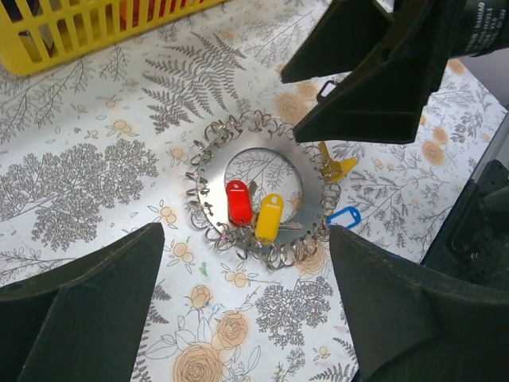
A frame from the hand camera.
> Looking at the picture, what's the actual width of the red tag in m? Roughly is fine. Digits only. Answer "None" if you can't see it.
0.02
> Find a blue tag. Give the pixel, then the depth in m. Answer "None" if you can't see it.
(343, 216), 0.34 meters
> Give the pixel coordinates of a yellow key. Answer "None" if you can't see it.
(339, 167)
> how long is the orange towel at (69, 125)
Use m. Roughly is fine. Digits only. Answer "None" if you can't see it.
None
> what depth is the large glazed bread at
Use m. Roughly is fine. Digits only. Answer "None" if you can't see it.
None
